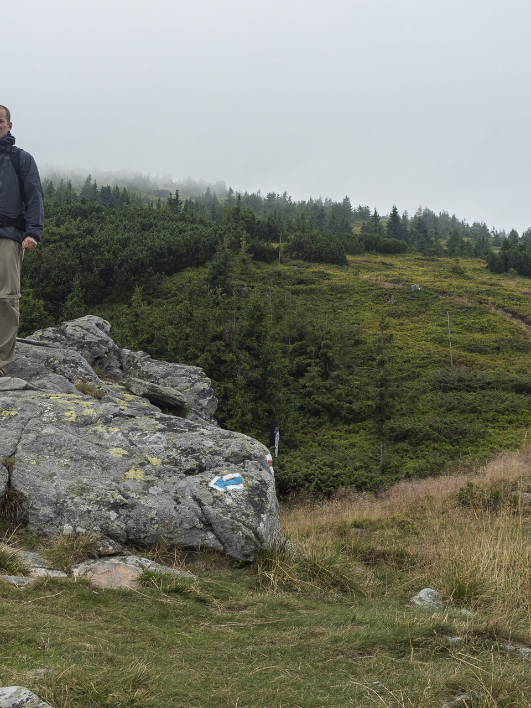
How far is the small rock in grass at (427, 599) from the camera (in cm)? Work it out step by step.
Endpoints: (410, 600), (443, 604)
Actual span ≈ 33.6 cm
Span in the image = sqrt((443 - 410)^2 + (604 - 600)^2) = 33 px
Focal length ≈ 570 px
Depth = focal length * actual span / span in the image = 570 * 33.6 / 33 = 580.4 cm
